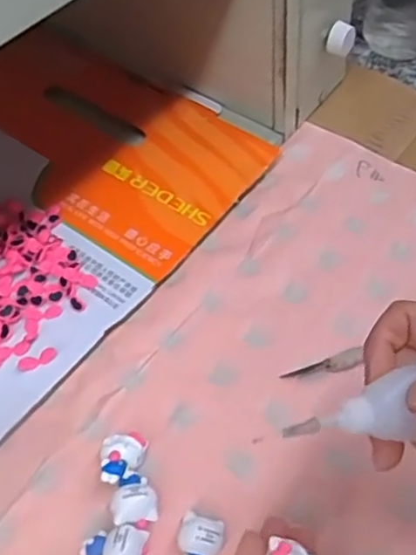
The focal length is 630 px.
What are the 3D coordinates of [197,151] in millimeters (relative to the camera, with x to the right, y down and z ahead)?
(-8, -104, 524)

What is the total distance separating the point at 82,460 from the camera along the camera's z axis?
1.294 feet

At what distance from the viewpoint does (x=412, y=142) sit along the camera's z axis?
1.752 ft

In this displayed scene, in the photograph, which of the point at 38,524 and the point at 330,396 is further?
the point at 330,396

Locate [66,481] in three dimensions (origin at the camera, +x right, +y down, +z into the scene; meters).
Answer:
(-0.084, 0.122, 0.387)

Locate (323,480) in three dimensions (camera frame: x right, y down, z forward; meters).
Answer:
(0.070, 0.123, 0.381)

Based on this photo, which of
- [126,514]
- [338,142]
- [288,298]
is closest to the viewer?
[126,514]

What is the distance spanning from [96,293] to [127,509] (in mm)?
153

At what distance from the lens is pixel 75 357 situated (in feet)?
1.39

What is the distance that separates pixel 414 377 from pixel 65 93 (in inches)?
16.44

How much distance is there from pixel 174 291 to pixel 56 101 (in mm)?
221

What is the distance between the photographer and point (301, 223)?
493 mm

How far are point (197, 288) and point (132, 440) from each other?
0.410ft

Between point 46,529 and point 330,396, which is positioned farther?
point 330,396

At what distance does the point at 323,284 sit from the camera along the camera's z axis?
463 millimetres

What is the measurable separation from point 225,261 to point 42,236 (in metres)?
0.14

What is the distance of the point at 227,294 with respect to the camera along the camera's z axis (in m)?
0.46

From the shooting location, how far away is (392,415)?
10.88 inches

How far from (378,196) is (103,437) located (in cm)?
28.1

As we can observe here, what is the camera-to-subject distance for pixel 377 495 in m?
0.37

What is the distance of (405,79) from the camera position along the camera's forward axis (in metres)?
0.59

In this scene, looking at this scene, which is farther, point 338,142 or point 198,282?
point 338,142

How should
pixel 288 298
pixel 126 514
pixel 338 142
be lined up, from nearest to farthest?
pixel 126 514 → pixel 288 298 → pixel 338 142
